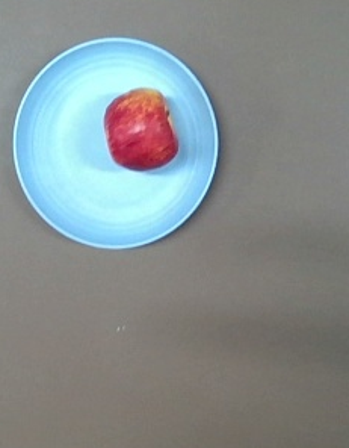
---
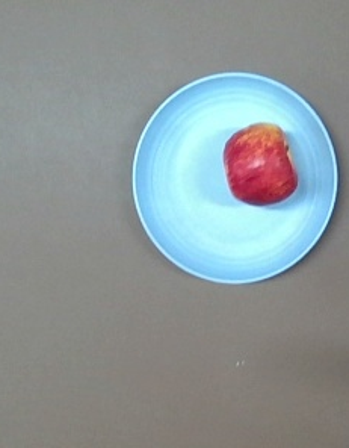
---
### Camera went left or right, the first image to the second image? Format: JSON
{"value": "left"}

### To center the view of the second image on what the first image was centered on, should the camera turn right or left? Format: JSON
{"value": "right"}

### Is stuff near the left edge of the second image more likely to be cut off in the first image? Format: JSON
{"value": "yes"}

